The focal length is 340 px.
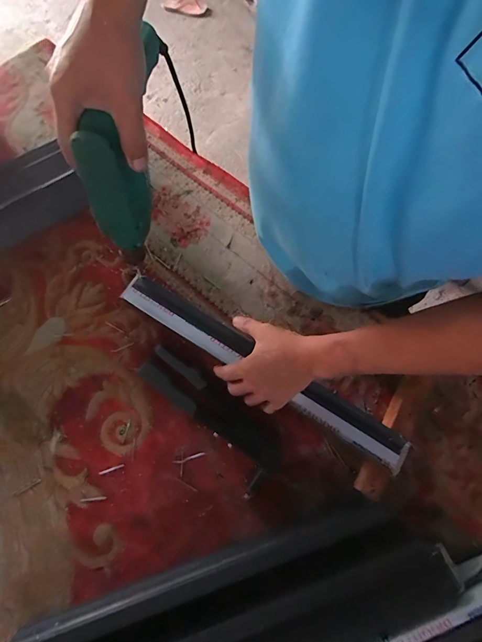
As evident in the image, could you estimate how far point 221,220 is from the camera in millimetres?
594

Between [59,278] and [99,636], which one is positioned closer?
[99,636]

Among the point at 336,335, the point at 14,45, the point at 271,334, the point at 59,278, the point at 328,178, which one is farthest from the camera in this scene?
the point at 14,45

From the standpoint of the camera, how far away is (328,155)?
0.269m

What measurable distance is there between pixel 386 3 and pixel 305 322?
1.372ft

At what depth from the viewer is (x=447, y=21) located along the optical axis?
162 millimetres

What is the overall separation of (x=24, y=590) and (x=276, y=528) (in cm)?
33.6

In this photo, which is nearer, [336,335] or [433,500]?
[336,335]

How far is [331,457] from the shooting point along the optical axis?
0.503 m

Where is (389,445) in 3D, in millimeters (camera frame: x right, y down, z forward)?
(201, 168, 457)

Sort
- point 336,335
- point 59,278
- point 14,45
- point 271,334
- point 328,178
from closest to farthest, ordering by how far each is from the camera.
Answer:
1. point 328,178
2. point 336,335
3. point 271,334
4. point 59,278
5. point 14,45

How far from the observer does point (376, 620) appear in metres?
0.405

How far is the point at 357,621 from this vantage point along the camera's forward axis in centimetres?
40.6

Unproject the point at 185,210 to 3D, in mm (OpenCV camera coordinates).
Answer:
(-101, -201, 612)

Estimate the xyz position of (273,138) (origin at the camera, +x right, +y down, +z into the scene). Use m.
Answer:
(0.029, -0.165, 0.305)

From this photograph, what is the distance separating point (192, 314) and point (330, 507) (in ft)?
1.151

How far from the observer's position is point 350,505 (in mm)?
466

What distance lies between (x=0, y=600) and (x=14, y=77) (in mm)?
900

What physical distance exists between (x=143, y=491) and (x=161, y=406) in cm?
11.9

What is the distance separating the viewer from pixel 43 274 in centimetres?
56.5

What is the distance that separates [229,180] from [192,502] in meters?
0.532

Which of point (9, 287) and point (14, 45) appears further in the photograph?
point (14, 45)

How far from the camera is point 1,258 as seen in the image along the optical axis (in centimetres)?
55.0
